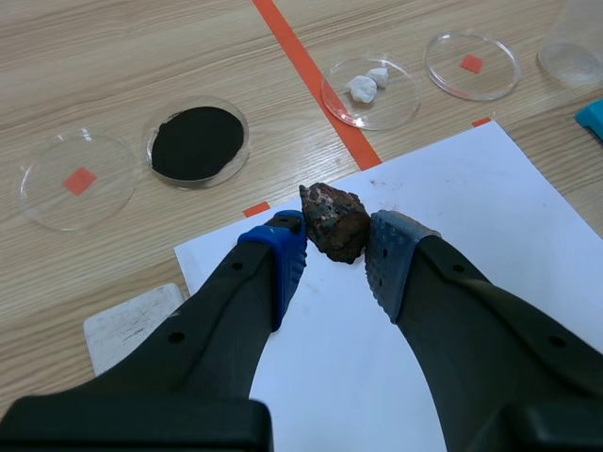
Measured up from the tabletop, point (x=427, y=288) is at 0.147 meters.
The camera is 0.250 meters above the tabletop.
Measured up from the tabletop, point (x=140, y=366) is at 0.175 meters.
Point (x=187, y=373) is 0.176 meters above the tabletop.
